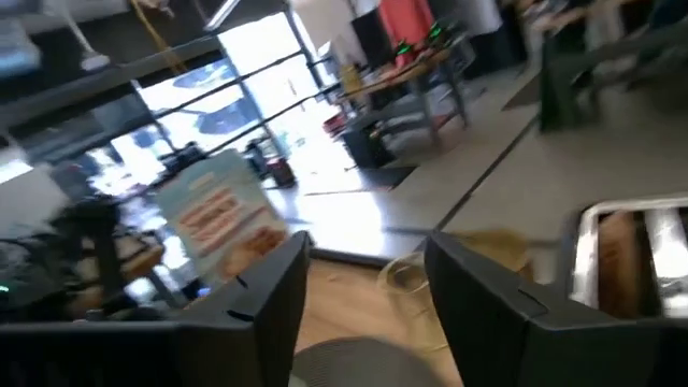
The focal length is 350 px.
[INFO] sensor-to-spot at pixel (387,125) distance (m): 4.29
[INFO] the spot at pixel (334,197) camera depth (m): 3.67
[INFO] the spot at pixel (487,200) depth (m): 2.32
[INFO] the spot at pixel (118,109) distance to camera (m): 4.20
